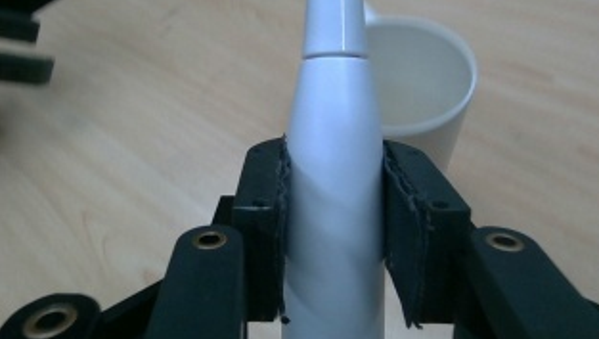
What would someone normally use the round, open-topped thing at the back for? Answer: It is normally used for holding drinks.
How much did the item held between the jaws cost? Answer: Can't tell from the photo.
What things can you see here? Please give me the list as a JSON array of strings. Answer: ["black gripper", "smooth white tapered object", "white cup", "light wooden surface", "dark object at the upper left edge"]
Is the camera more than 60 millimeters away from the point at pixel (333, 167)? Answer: yes
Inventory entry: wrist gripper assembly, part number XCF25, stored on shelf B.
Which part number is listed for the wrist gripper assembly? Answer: The listed part number is XCF25.
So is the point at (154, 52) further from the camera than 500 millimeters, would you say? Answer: no
